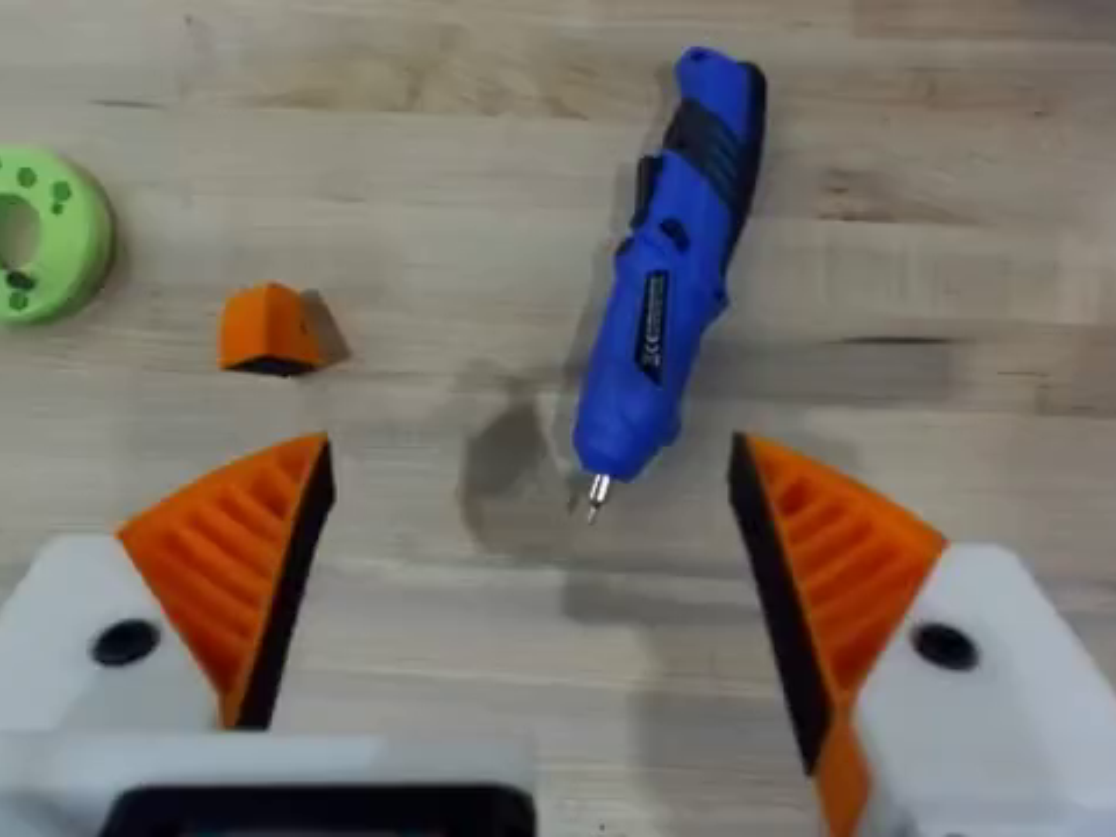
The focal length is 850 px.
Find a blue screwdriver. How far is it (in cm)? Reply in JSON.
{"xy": [666, 256], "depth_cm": 38.6}
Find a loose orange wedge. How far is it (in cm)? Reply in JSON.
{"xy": [273, 331], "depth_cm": 36.3}
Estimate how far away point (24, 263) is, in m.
0.435
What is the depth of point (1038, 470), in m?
0.422
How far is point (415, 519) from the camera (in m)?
0.432
